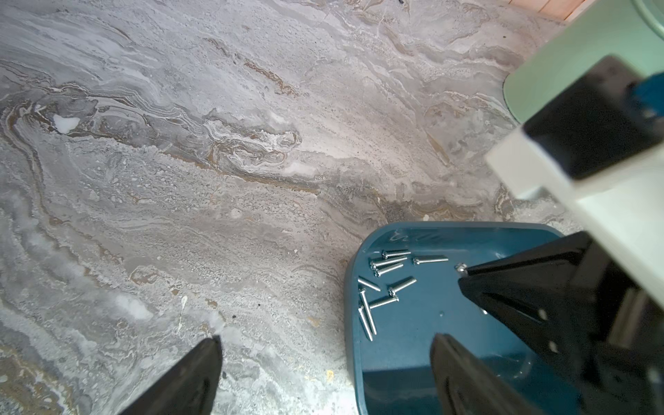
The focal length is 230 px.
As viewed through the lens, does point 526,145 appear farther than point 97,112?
No

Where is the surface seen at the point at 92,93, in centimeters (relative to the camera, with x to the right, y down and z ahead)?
(-23.2, -11.0, 23.2)

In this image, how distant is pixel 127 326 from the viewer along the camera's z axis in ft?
0.642

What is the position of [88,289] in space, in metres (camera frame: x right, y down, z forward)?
(-0.201, 0.062, 0.196)

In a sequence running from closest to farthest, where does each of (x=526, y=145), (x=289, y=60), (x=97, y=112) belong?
(x=526, y=145) < (x=97, y=112) < (x=289, y=60)

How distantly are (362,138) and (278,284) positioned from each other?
182mm

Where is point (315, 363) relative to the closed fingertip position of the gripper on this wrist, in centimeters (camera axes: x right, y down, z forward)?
(-1.0, 8.2, 12.2)

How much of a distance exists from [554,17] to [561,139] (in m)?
0.567

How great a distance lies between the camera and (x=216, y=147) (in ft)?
0.799

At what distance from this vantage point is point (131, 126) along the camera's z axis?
0.232 m

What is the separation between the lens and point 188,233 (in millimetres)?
221

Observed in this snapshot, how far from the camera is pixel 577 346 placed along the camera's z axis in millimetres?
103

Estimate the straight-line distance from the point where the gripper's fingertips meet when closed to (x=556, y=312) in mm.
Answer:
112

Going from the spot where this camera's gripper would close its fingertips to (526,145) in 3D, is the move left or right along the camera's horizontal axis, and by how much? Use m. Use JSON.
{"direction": "right", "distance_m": 0.077}

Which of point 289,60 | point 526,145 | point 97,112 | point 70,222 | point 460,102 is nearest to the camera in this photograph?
point 526,145

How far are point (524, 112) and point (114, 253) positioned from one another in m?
0.510

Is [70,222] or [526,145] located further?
[70,222]

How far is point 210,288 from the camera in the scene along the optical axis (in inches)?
8.43

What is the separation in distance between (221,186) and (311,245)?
0.107 m

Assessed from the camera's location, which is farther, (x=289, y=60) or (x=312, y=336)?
(x=289, y=60)

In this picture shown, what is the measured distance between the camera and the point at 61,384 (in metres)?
0.179

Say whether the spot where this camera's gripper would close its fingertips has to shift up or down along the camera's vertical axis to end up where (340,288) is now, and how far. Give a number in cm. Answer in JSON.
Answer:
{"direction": "down", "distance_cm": 2.3}

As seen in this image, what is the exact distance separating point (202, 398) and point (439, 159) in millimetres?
312

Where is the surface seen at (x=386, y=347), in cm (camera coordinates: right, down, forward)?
(5.9, 12.6, 23.1)

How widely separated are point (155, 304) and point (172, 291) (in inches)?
0.61

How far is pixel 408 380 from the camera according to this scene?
0.227m

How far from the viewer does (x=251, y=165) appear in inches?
9.72
